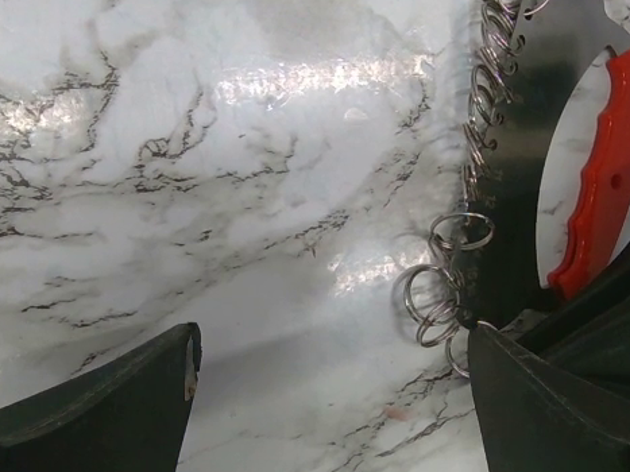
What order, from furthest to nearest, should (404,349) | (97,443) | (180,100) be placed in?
(404,349), (180,100), (97,443)

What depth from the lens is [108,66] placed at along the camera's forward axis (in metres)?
0.15

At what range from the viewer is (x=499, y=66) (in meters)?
0.20

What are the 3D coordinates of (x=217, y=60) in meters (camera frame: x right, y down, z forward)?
(-0.029, -0.052, 0.164)

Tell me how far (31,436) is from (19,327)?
0.09m

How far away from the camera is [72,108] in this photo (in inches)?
5.97

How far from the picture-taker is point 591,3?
213mm

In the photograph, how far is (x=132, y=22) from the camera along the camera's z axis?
155 mm

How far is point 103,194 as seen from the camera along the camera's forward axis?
0.515ft

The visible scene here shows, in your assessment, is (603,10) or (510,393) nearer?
(510,393)

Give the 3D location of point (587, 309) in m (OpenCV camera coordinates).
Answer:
(0.105, 0.028, 0.195)

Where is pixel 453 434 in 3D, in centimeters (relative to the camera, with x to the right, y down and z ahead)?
(5.8, 8.4, 21.3)

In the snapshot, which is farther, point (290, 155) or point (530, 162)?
point (530, 162)

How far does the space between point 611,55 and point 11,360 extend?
250 millimetres

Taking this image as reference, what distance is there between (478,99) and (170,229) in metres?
0.12

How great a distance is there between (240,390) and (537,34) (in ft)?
0.57

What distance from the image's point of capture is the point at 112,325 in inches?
6.35

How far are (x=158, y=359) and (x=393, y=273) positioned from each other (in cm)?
9.9

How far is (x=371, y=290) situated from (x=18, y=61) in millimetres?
126

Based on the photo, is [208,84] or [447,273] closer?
[208,84]

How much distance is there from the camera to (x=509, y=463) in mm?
108

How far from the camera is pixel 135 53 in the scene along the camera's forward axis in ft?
0.51

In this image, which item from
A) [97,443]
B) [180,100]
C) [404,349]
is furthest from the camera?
[404,349]
